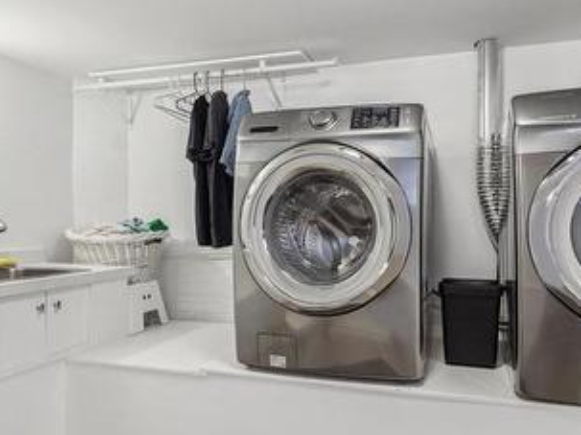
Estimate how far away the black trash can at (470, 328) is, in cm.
179.4
